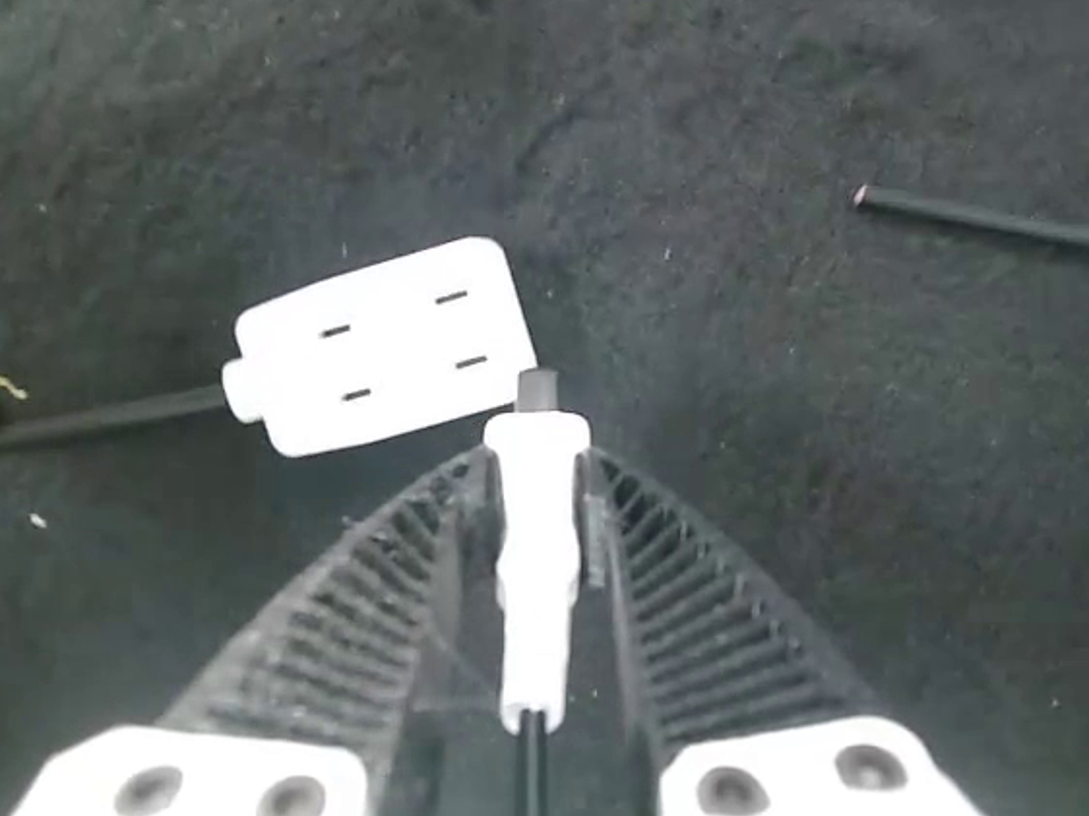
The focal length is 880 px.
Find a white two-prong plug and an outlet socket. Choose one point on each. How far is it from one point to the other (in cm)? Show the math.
White two-prong plug: pixel (535, 588), depth: about 11.9 cm
Outlet socket: pixel (374, 373), depth: about 16.1 cm
Gap across the image: about 4.3 cm
Depth gap = 16.1 - 11.9 = 4.2 cm
Straight-line distance = sqrt(gap across the image^2 + depth gap^2) = sqrt(4.3^2 + 4.2^2) = 6.0 cm
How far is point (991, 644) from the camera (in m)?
0.173
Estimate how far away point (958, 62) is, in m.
0.181
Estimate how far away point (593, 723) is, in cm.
17.0
